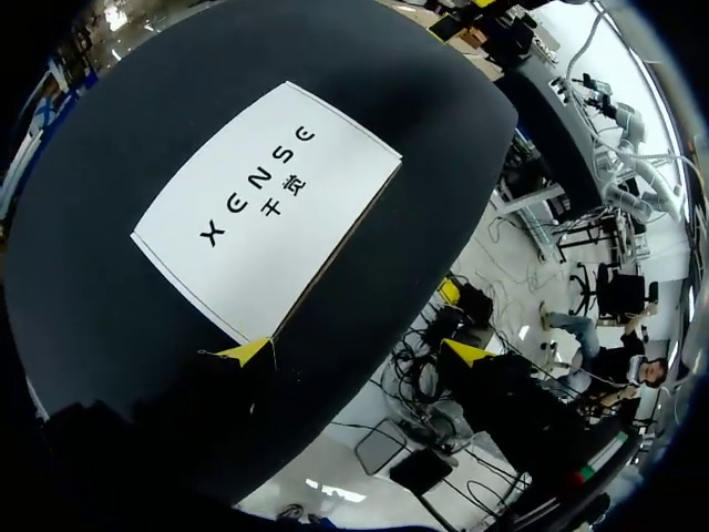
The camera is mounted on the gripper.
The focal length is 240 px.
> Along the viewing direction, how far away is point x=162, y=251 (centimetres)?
12.6 cm, roughly.
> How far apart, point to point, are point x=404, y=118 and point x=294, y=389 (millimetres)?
Straight line: 324 mm.
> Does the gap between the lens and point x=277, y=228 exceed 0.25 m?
No.
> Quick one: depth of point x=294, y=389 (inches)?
It's roughly 7.0 in from the lens.
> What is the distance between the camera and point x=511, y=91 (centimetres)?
It's 60.2 cm away.
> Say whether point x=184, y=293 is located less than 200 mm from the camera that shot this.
Yes.
